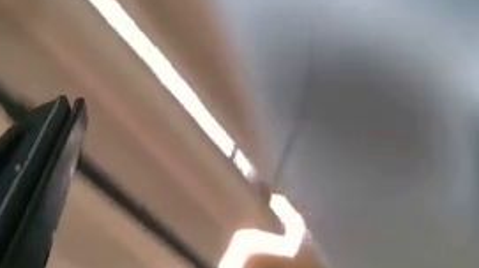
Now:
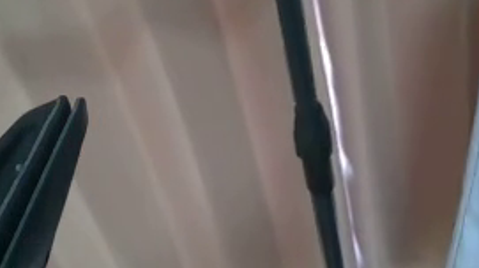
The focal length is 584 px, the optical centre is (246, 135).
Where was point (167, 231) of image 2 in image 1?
[67, 202]
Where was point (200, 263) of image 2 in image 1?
[112, 218]
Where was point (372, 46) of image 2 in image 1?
out of view
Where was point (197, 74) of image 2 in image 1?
[16, 69]
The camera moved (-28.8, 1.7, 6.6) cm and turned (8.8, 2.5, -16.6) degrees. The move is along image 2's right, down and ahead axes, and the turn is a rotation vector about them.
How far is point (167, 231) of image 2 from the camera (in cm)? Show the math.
Same point in image 1: (67, 202)
Lens distortion: small
Corrected for the turn = (67, 202) rotated by (-8.8, -2.5, 16.6) degrees = (9, 235)
Parallax in x = 9 - 167 = -158 px
Pixels from centre = 9 - 246 = -237 px
Depth = (focal length * move right - pixels from centre * move ahead) / parallax = (584 * (-28.8) - (-237) * 6.6) / (-158) = (-16819.2 - (-1564.2)) / (-158) = -15255 / (-158) = 96.6 cm
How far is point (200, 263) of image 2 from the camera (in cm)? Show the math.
Same point in image 1: (112, 218)
Lens distortion: small
Corrected for the turn = (112, 218) rotated by (-8.8, -2.5, 16.6) degrees = (49, 265)
Parallax in x = 49 - 200 = -151 px
Pixels from centre = 49 - 246 = -197 px
Depth = (focal length * move right - pixels from centre * move ahead) / parallax = (584 * (-28.8) - (-197) * 6.6) / (-151) = (-16819.2 - (-1300.2)) / (-151) = -15519 / (-151) = 102.8 cm
